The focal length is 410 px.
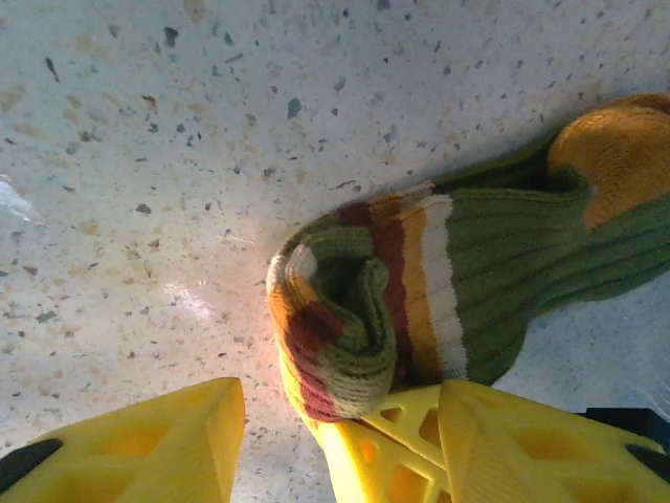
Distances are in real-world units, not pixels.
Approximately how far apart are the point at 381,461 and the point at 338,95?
0.319 ft

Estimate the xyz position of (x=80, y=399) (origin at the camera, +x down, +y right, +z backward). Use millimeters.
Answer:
(40, -69, -110)

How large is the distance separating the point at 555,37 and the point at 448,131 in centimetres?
3.8

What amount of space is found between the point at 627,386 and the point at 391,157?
316mm

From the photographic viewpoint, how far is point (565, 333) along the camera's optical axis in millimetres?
213

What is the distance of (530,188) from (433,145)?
0.139ft

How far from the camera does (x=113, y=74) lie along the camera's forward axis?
0.074 metres

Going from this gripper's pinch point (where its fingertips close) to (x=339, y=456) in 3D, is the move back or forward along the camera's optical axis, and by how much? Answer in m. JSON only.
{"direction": "forward", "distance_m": 0.028}

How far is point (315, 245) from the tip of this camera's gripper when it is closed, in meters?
0.037

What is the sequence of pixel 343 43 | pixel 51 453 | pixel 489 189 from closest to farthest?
pixel 51 453
pixel 343 43
pixel 489 189

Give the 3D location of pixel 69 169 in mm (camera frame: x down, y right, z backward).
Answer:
(-16, -52, -79)

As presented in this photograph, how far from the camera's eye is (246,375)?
0.431 ft

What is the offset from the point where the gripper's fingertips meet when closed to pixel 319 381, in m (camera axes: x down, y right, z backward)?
(-0.001, -0.005, -0.010)

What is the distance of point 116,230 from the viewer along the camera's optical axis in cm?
8.9

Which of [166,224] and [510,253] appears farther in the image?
[510,253]

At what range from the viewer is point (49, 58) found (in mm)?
69

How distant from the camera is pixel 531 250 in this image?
0.451 ft

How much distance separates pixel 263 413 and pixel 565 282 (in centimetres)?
12.5

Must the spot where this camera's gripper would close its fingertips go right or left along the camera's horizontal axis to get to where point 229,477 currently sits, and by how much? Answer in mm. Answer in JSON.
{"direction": "left", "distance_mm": 23}

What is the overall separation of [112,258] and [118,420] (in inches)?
1.49

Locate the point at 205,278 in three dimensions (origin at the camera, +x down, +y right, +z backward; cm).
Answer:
(0.7, -3.3, -10.5)

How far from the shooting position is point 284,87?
0.087 meters

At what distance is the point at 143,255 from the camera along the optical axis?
0.312 feet

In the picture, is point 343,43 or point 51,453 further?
point 343,43

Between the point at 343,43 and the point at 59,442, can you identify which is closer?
the point at 59,442

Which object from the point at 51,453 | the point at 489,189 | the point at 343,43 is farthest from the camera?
the point at 489,189

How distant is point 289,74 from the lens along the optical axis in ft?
0.283
